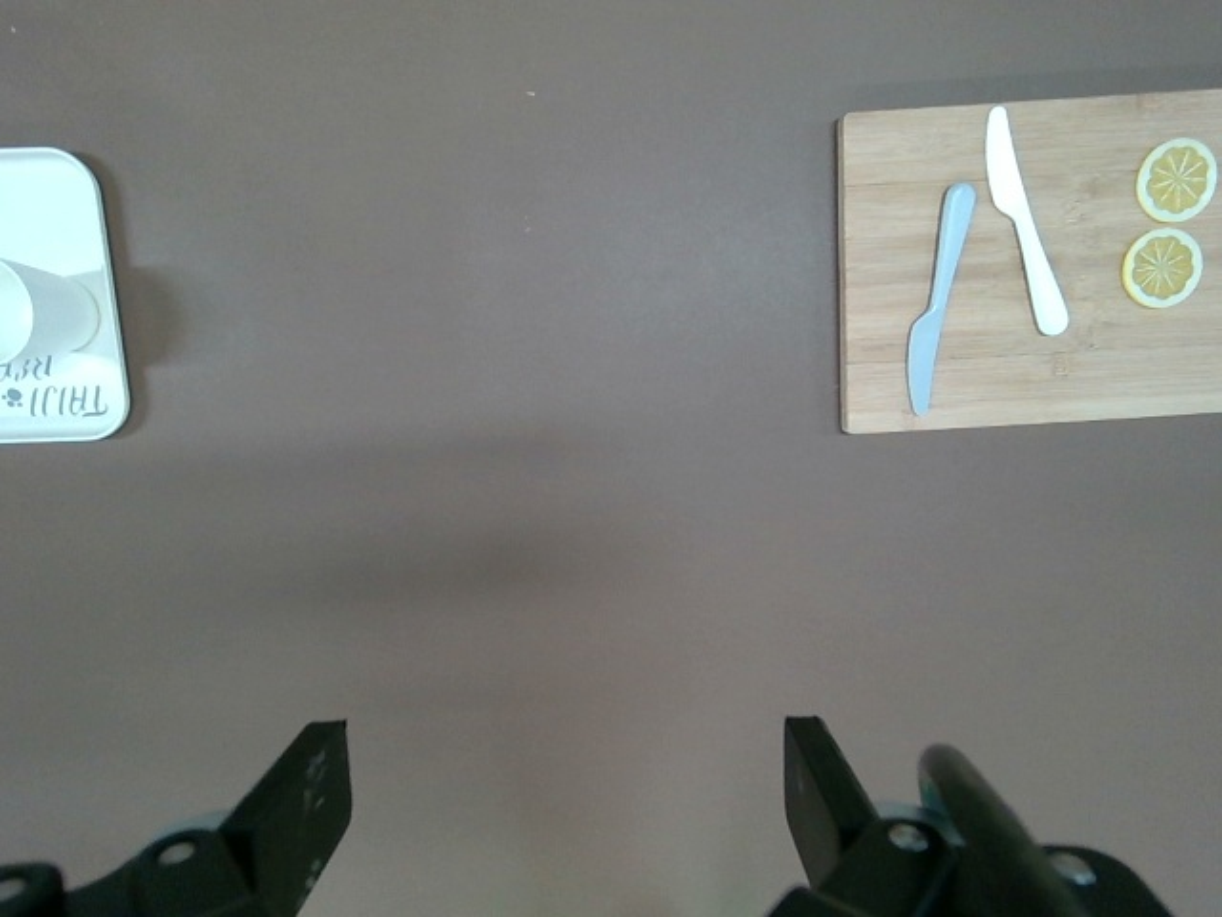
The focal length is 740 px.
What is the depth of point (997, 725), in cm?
62.8
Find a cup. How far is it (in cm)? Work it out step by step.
Location: (48, 314)
Edges: (49, 274), (49, 354)
Size in the image = 354 − 274 = 80 px
Real size ≈ 5.9 cm
Distance from the camera = focal length × real size ÷ size in the image = 740 × 5.9 ÷ 80 = 54.6 cm
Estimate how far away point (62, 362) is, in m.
0.580
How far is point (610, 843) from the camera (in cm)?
64.9
